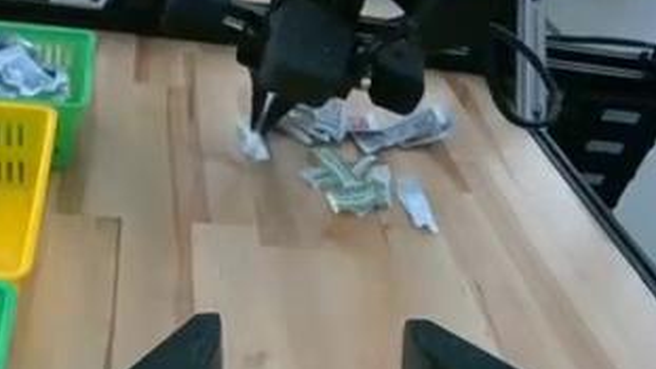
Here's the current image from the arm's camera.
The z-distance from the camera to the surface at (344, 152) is 0.551 m.
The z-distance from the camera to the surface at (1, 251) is 0.368 m.
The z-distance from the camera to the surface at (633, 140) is 0.819 m.
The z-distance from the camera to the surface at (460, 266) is 0.465 m.
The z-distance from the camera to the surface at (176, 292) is 0.382 m.
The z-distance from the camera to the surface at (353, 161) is 0.538 m.
